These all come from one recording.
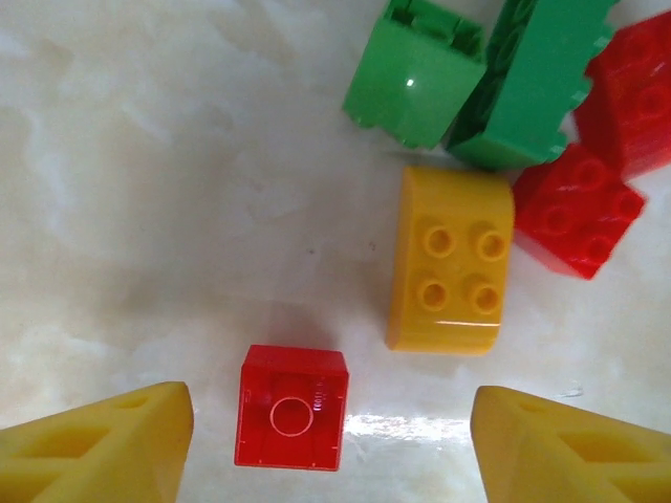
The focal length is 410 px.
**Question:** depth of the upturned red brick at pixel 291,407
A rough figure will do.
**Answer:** Roughly 12 centimeters.

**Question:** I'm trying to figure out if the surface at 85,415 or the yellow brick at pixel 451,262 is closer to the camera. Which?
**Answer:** I'd say the surface at 85,415.

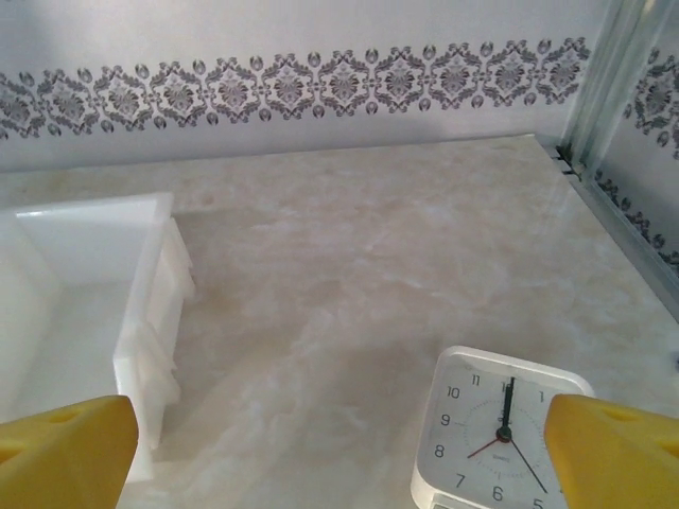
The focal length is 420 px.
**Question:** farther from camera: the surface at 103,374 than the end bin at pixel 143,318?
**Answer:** yes

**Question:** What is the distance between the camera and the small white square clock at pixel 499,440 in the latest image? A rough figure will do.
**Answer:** Around 22 centimeters.

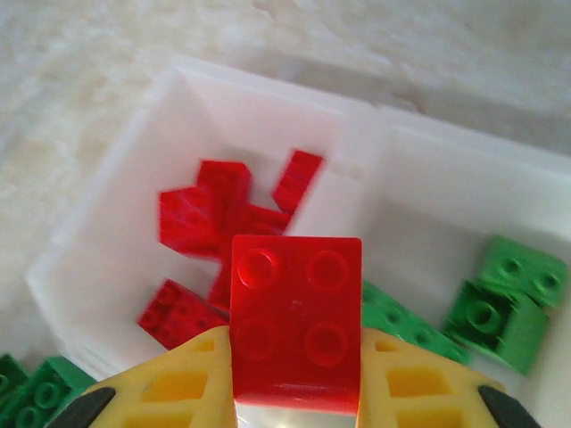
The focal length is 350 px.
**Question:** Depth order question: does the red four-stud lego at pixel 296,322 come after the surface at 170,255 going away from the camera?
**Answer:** no

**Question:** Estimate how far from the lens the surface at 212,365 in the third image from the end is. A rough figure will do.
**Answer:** It's roughly 14 centimeters from the lens.

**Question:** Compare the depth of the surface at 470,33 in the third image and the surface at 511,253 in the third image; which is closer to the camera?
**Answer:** It's the surface at 511,253 in the third image.

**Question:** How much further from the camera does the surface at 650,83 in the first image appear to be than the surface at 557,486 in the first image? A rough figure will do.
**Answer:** Close to 6 centimeters.

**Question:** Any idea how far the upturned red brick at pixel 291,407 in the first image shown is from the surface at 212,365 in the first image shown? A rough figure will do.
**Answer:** Looks like 4 centimeters.

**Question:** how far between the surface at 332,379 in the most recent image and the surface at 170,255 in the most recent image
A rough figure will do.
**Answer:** I'd say 19 centimeters.

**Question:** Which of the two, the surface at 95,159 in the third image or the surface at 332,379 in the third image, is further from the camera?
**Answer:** I think the surface at 95,159 in the third image.

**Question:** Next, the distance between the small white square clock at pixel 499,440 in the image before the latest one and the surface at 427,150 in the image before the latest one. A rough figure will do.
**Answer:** That's roughly 34 centimeters.

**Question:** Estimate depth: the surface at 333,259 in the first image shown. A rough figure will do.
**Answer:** Depth: 14 centimeters.

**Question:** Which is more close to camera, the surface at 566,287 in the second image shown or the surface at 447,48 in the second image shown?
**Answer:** That's the surface at 566,287 in the second image shown.

